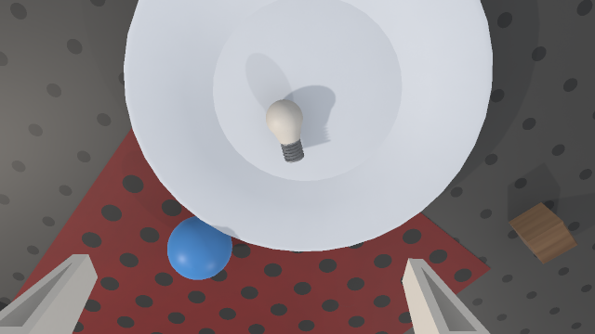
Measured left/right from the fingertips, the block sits 0.168m to the right.
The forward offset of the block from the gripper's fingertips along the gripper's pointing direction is 0.104m.
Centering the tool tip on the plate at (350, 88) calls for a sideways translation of 0.043m to the right.
